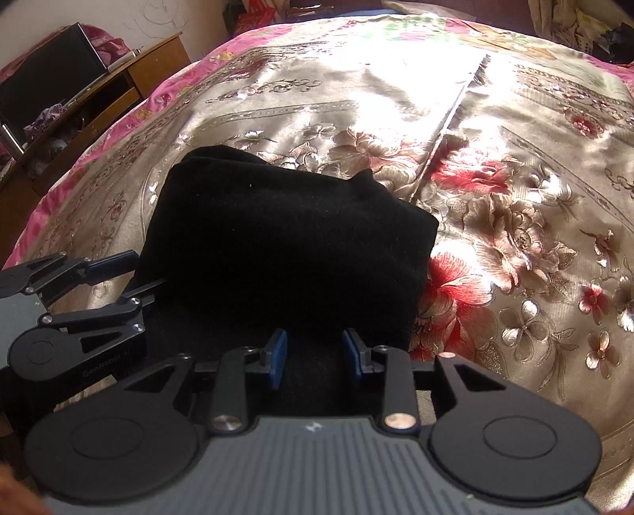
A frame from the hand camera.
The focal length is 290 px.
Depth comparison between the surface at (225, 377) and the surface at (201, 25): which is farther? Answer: surface at (201, 25)
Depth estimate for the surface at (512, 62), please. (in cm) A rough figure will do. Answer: 39
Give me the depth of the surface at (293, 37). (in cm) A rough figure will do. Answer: 74
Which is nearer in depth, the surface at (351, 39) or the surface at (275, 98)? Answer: surface at (275, 98)
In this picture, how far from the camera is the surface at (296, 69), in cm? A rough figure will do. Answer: 48
